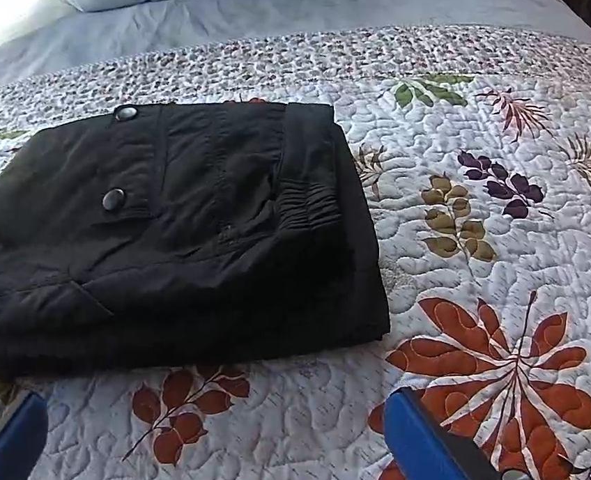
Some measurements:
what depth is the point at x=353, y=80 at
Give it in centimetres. ~51.2 centimetres
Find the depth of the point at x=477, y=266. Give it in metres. ~0.307 metres
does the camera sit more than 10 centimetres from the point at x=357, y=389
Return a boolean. true
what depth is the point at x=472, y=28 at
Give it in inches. ~23.8 inches
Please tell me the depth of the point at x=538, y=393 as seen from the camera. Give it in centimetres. ~23.8 centimetres
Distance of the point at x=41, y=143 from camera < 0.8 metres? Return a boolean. true
